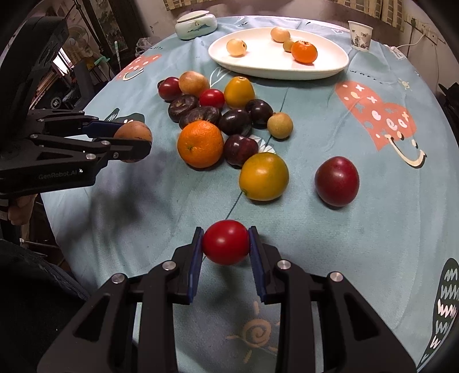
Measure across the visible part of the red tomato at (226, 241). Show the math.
True size ≈ 3.0 cm
Opposite edges: (226, 219), (226, 265)
Size in the image = 265 − 219 = 46 px
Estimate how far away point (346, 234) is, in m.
0.120
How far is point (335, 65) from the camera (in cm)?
20.2
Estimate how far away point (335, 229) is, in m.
0.125
